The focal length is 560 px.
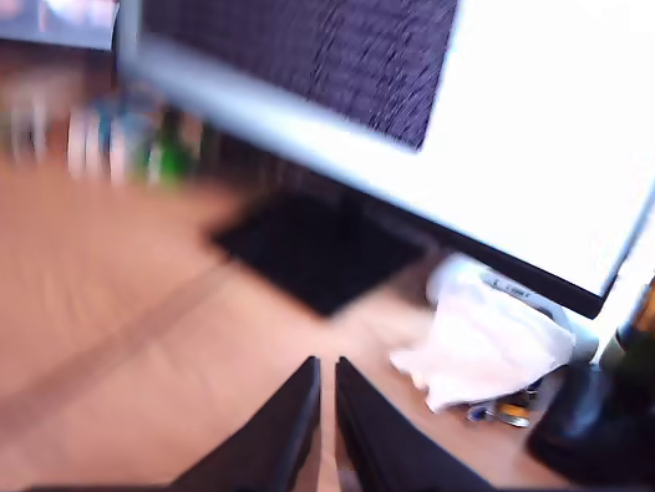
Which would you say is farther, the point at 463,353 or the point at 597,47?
the point at 463,353

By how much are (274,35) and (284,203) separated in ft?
0.769

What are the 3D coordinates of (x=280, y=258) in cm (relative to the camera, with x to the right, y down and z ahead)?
(-4.8, 1.3, 58.1)

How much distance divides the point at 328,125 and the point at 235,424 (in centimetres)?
25.0

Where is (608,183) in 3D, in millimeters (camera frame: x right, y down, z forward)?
(174, -39, 357)

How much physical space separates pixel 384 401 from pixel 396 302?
0.453 m

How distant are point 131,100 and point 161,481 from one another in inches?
22.49

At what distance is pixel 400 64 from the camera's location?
0.421 m

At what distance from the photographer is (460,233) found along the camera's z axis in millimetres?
429

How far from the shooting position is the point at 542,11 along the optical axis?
1.157 feet

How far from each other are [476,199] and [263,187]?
367 mm

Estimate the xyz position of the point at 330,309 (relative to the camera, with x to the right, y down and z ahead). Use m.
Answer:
(0.003, 0.059, 0.523)

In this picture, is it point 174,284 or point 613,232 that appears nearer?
point 613,232

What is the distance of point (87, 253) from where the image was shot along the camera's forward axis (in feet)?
1.833

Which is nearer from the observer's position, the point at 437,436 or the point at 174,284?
the point at 437,436

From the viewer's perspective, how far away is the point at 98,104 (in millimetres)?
754

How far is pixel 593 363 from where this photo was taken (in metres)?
0.481

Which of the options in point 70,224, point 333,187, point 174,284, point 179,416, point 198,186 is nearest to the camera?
point 179,416

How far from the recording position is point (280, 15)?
0.475 metres

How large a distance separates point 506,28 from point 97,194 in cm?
48.7

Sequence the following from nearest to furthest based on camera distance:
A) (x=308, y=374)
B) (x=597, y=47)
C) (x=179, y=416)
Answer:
(x=308, y=374) < (x=597, y=47) < (x=179, y=416)

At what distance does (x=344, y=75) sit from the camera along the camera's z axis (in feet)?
1.487

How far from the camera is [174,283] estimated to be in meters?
0.535
